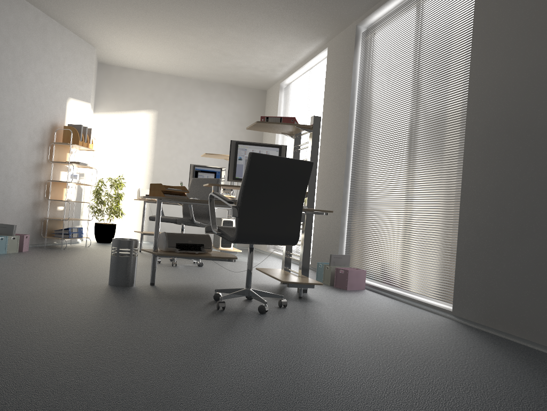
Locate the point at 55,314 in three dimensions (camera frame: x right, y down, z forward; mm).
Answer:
(-1227, 614, 2663)

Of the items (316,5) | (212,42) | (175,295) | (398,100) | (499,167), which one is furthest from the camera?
(212,42)

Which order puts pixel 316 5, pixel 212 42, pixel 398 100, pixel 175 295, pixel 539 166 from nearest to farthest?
pixel 539 166
pixel 175 295
pixel 398 100
pixel 316 5
pixel 212 42

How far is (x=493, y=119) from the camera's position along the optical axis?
3.29 m

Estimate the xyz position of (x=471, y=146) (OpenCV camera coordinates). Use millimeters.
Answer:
(1455, -429, 3474)

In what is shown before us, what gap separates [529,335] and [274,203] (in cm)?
176

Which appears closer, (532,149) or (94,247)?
(532,149)

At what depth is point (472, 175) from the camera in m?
3.44

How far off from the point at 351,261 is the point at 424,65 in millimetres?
2190

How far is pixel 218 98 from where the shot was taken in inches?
341

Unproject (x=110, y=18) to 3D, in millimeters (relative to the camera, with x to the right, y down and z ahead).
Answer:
(-2082, -2383, 6064)

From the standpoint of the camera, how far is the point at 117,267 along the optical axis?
373cm

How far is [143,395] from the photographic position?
164 centimetres

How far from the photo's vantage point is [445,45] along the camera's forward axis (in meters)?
3.98

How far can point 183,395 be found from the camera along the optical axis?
1.67m

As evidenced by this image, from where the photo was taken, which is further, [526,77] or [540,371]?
[526,77]

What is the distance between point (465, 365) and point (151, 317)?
172cm

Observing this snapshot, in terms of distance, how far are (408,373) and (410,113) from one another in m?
2.88

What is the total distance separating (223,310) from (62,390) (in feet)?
5.22

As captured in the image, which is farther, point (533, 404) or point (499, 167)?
point (499, 167)

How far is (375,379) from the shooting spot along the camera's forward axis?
2001mm

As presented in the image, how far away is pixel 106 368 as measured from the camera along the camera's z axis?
1873 millimetres

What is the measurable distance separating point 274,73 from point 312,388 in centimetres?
662
